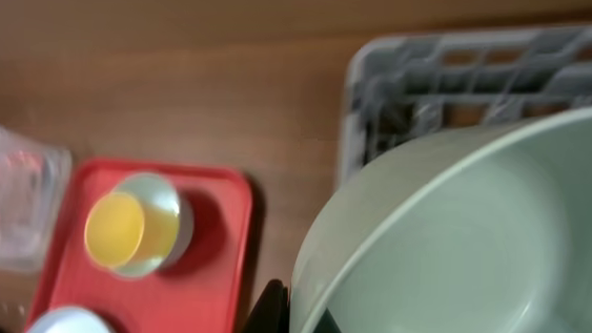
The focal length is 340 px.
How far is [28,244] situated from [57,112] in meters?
0.216

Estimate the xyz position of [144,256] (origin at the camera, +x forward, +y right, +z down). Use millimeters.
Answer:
(345, -155, 93)

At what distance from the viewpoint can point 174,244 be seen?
14.48 inches

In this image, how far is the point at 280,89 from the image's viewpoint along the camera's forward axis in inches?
17.11

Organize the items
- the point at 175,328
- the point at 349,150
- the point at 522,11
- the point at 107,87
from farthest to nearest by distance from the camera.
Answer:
1. the point at 107,87
2. the point at 175,328
3. the point at 522,11
4. the point at 349,150

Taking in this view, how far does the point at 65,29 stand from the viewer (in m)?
0.495

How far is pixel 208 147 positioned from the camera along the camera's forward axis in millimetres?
446

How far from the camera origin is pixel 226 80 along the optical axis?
18.33 inches

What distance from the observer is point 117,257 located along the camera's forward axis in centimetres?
33.8

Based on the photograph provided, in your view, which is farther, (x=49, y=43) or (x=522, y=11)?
(x=49, y=43)

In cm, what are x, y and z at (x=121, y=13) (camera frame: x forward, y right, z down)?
(44.1, -22.9, -20.1)

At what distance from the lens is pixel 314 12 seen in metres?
0.393

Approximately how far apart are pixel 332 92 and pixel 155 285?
32.0 centimetres

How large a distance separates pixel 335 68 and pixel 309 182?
144 millimetres

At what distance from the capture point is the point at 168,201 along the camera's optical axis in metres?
0.382

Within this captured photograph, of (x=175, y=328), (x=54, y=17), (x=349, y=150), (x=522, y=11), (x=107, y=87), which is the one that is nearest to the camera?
(x=349, y=150)

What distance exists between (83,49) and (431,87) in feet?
1.758

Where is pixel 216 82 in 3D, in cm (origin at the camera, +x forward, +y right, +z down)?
(47.0, -11.0, -11.6)

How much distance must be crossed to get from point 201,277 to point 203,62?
0.295 metres

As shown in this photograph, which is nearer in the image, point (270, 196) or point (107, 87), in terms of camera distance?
point (270, 196)

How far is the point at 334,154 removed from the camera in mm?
389

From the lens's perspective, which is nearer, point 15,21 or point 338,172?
point 338,172

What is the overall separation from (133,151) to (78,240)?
145 mm
